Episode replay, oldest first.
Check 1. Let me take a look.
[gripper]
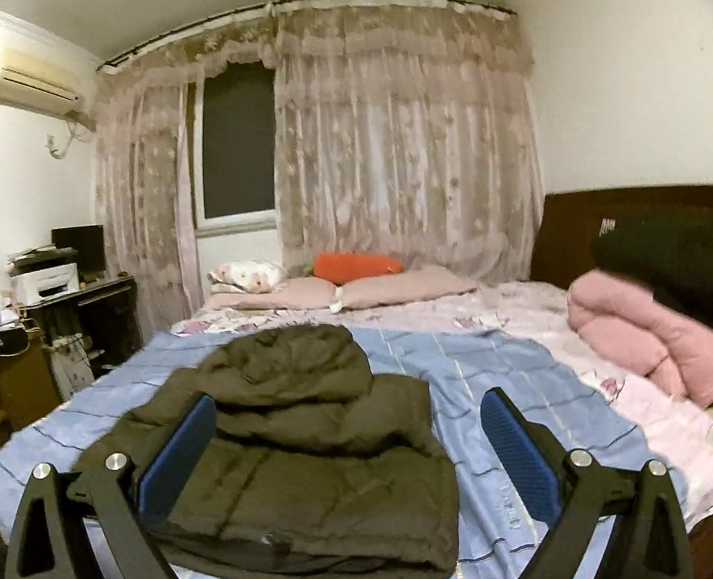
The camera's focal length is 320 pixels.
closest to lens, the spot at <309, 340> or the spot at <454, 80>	the spot at <309, 340>
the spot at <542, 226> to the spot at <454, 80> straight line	1.09 m
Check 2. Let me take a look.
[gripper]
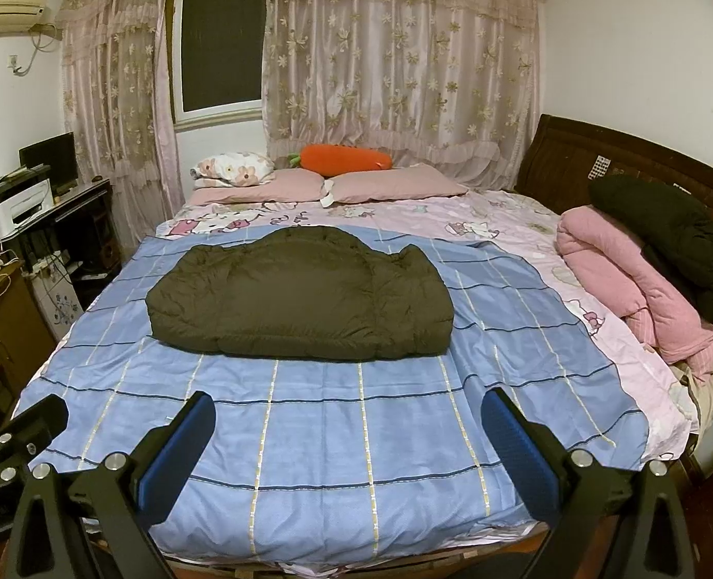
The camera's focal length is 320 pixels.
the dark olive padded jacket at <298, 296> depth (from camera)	0.57 m
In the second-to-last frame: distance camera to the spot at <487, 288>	1.63 m
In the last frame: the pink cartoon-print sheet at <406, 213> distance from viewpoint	1.29 m
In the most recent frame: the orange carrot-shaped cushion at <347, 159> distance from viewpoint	1.60 m
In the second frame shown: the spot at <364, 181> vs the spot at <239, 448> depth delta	1.08 m
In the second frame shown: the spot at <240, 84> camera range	1.49 m
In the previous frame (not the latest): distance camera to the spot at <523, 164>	1.73 m
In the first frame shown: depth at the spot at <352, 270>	1.72 m
